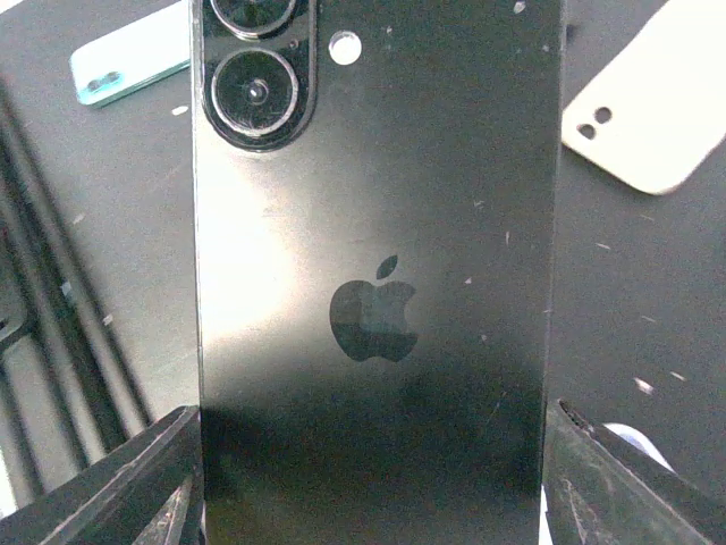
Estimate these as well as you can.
(1) Which of the black phone at (374, 284) or the spot at pixel (155, 376) is the shorter distance from the camera?
Solution: The black phone at (374, 284).
(2) Check whether the distance from the camera to the spot at pixel (179, 317) exceeds 40cm. True or false?
Solution: False.
(3) What's the range from the camera to the spot at pixel (503, 237)? (in centimetres)
Solution: About 8.7cm.
(4) Depth check: is the spot at pixel (398, 217) in front of the spot at pixel (120, 387) from the camera's point of view? True or false?
Solution: True.
(5) I want to know how far the spot at pixel (179, 317) is from the black phone at (374, 284). (in centimetres)
Solution: About 23.3cm.
(6) I'd like the distance from the camera to the spot at pixel (336, 254). (in centimetres)
Solution: About 8.6cm.
(7) What's the camera depth reading for the spot at pixel (473, 157)? (in centimetres)
Solution: About 8.5cm.
